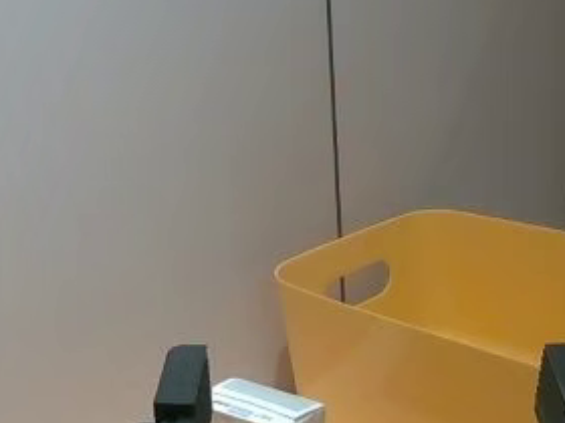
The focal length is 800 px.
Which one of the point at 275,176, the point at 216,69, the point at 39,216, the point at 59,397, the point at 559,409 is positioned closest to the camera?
the point at 559,409

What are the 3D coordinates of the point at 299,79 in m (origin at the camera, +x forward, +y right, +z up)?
(0.572, 0.013, 0.095)

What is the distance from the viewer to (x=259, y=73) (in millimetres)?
545

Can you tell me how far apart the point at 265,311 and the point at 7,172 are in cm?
22.5

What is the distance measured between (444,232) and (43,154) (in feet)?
1.152

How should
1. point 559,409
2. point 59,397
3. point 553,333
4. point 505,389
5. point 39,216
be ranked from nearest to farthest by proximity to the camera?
1. point 559,409
2. point 505,389
3. point 39,216
4. point 59,397
5. point 553,333

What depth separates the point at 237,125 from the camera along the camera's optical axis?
21.18 inches

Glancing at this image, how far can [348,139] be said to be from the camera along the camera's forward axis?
0.622 meters

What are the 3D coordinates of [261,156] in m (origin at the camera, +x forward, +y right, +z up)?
(0.559, -0.014, 0.039)

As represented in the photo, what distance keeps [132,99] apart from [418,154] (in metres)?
0.298

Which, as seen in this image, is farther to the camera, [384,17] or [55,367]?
[384,17]

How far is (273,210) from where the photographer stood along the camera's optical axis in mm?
576

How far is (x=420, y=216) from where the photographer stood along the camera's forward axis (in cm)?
66.9

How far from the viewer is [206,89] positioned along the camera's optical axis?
515 mm

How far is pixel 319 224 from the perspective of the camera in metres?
0.615

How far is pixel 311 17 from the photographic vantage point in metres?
0.570

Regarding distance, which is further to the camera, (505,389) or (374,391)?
(374,391)

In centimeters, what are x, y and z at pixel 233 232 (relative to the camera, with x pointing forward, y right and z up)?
(55.3, -3.3, -1.5)

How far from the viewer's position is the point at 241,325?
0.573 meters

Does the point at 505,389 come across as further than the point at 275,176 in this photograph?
No

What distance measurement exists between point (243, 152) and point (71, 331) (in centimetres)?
16.3

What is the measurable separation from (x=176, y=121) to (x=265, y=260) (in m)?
0.132

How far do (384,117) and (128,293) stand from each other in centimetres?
26.4
